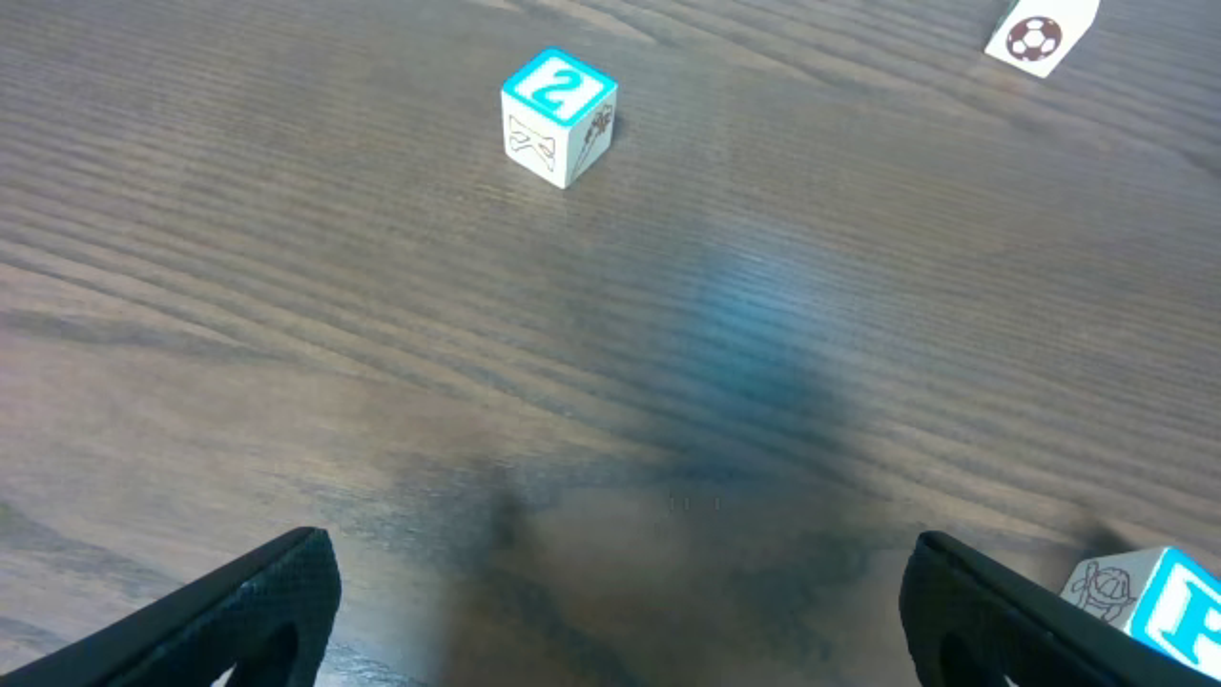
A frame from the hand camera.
1. width check, the white cube at x=558, y=96 vs 10 cm: is it wider
no
2. Could you estimate how far the white cube at x=558, y=96 is from the camera? [cm]
20.6
